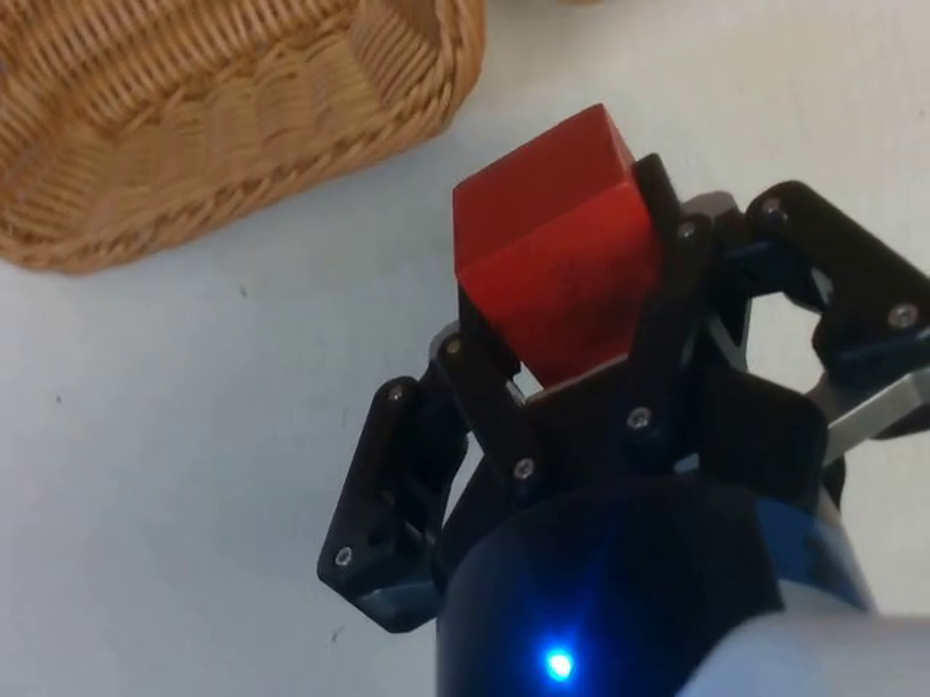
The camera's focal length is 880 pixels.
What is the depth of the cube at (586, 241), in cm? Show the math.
Physical size ≈ 4.2 cm
Endpoints: (474, 304), (647, 208)
Size in the image = √((647 - 474)² + (304 - 208)²) = 198 px
Depth = focal length · physical size / size in the image = 880 · 4.2 / 198 = 18.7 cm
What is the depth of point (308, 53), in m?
0.335
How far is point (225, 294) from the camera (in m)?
0.405
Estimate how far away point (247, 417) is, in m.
0.447
